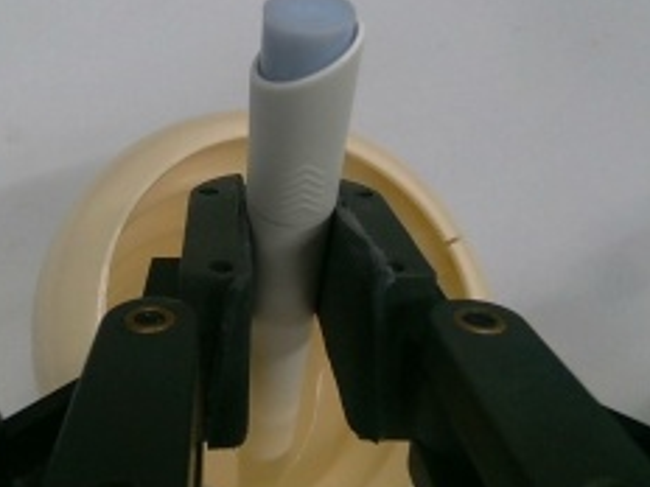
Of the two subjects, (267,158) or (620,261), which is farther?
(620,261)

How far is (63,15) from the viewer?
0.235 m

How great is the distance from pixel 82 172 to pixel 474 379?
0.186 metres

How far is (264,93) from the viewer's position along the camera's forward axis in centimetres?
8.6

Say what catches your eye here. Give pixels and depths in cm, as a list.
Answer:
- grey-tipped marker (292, 155): 9.1 cm

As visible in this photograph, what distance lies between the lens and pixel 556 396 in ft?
0.216

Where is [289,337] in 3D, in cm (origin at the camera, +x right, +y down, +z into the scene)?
(-0.7, 1.8, 11.8)

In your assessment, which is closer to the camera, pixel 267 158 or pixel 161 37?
pixel 267 158

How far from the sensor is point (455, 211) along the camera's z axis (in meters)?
0.275

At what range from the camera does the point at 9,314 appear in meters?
0.189

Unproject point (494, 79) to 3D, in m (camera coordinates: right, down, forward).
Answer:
(0.083, -0.082, 0.315)

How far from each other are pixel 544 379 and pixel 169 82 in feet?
0.692

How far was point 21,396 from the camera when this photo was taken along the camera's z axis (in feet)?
0.597

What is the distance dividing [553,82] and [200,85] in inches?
7.44

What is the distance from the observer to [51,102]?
22.0 cm

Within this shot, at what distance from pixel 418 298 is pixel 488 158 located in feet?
0.734

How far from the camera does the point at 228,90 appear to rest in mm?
252
